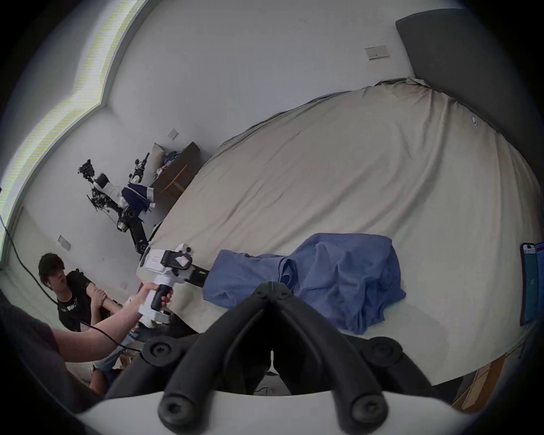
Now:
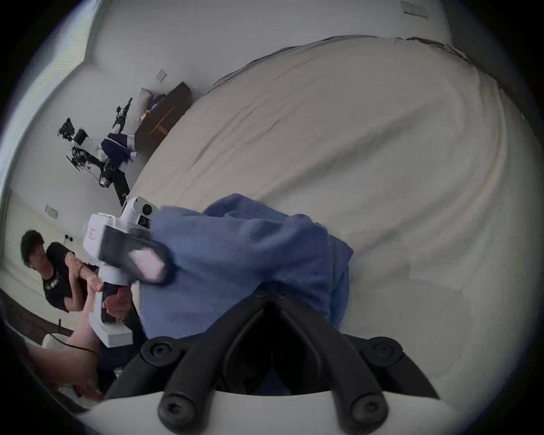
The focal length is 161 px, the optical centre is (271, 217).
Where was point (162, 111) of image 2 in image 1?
[177, 168]
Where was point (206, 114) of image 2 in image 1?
[225, 179]
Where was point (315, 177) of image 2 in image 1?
[306, 226]
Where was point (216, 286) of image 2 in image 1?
[268, 273]
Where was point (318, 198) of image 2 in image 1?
[308, 235]
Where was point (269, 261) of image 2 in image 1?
[290, 258]
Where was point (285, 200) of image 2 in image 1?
[292, 238]
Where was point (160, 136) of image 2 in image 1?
[176, 191]
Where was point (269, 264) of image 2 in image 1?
[290, 259]
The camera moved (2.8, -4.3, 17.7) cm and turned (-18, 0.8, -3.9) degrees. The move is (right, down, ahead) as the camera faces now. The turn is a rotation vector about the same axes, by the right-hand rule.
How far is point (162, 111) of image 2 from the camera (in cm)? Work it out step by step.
In image 1: (177, 168)
Lens distortion: too large to triangulate
Estimated depth ≈ 104.2 cm
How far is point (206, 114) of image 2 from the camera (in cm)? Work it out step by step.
In image 1: (225, 179)
Lens distortion: too large to triangulate
Estimated depth ≈ 53.2 cm
